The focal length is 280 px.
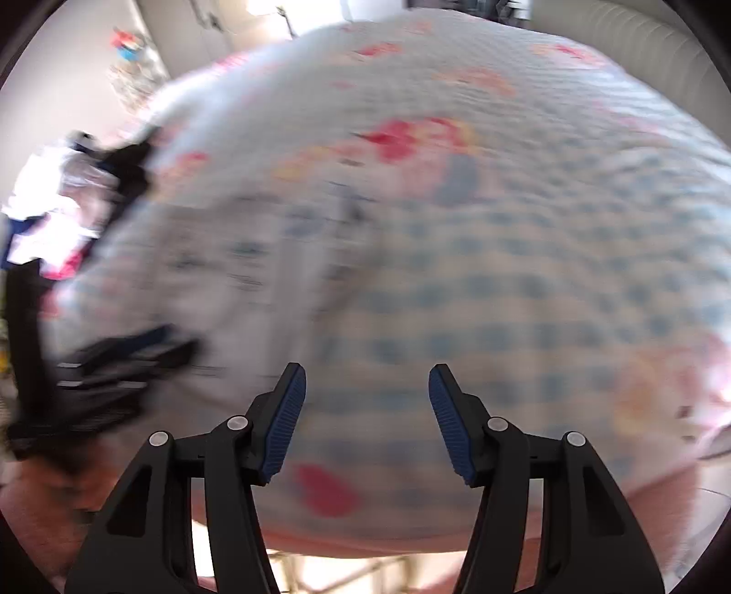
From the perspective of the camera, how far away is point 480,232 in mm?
166

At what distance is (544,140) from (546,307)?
9.79 inches

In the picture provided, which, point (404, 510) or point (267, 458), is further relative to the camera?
point (404, 510)

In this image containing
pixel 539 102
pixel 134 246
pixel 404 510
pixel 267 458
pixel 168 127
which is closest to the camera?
pixel 267 458

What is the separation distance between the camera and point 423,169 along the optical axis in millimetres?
219

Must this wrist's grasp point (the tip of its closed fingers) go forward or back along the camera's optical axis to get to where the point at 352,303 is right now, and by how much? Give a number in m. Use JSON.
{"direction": "forward", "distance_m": 0.028}

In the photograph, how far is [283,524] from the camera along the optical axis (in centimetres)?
11.2

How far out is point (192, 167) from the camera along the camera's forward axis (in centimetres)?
31.0

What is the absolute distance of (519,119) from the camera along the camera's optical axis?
27.0 centimetres

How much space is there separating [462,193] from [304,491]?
0.722 ft

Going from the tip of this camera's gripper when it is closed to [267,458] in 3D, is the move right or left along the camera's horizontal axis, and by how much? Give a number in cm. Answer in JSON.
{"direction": "left", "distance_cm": 2.8}

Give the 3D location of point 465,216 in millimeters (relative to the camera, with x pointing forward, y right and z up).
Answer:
(177, 69, 56)

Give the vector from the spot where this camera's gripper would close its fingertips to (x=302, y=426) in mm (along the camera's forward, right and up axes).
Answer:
(2, -33, -29)

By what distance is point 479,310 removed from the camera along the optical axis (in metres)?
0.14

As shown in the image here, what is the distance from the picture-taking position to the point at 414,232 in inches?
6.96

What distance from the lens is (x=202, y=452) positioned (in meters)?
0.06

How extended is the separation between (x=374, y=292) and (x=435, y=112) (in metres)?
0.28

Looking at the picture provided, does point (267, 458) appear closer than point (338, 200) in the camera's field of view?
Yes

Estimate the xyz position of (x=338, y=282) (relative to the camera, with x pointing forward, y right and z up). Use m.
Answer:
(0.166, -0.015, 0.009)

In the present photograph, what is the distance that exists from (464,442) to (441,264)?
10.9 cm

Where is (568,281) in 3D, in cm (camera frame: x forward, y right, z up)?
(13.2, 11.9, 1.0)

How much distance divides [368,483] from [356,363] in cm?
6.2

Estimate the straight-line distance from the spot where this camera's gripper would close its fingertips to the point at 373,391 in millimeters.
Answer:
10

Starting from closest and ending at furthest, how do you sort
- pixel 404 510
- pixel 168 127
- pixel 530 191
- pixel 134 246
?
pixel 404 510 < pixel 530 191 < pixel 134 246 < pixel 168 127

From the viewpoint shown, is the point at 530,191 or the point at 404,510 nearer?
the point at 404,510

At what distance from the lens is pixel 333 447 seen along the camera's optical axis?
12.4cm

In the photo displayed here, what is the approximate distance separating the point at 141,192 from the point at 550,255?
0.50m
